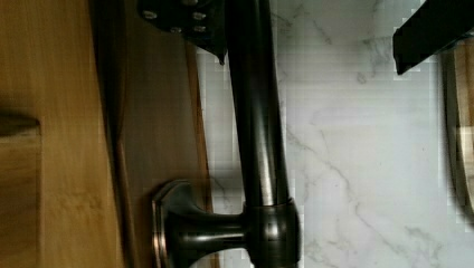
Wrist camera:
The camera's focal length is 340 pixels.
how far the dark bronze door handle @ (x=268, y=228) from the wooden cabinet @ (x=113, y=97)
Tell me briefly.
Somewhere around 9 centimeters.
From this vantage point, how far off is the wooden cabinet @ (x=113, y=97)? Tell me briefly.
13 centimeters or so.
